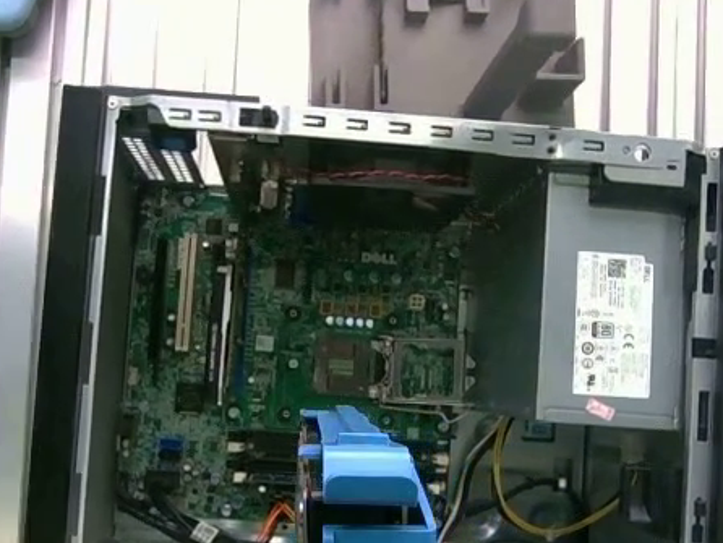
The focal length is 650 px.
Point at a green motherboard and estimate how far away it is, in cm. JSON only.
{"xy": [268, 316], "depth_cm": 48.1}
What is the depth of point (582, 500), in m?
0.49
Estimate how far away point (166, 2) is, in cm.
50.8
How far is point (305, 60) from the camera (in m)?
0.51
